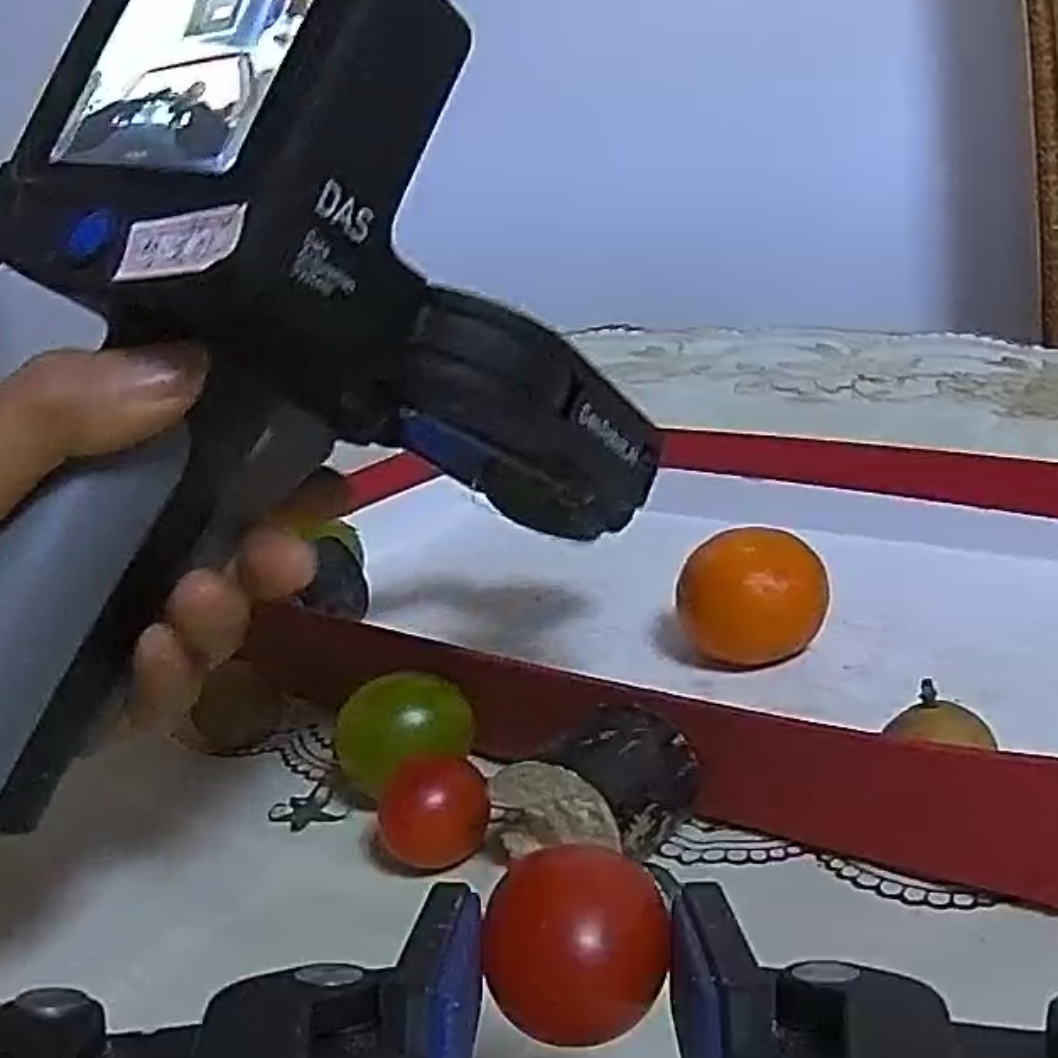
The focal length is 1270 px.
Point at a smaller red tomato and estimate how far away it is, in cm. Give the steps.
Position in the image: (432, 810)
Endpoints: (375, 812), (490, 816)
Apparent size = sqrt((490 - 375)^2 + (816 - 812)^2) = 115 px
Real size: about 2.6 cm
Distance from the camera = focal length * real size / apparent size = 1270 * 2.6 / 115 = 28.7 cm
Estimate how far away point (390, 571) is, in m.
0.47
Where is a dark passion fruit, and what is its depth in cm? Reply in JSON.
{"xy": [635, 765], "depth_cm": 27.0}
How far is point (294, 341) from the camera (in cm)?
22.2
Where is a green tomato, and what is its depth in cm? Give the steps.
Position in the image: (404, 726)
Endpoints: (333, 761), (464, 695)
Apparent size = sqrt((464 - 333)^2 + (761 - 695)^2) = 147 px
Real size: about 3.7 cm
Distance from the camera = focal length * real size / apparent size = 1270 * 3.7 / 147 = 32.0 cm
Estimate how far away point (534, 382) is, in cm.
25.2
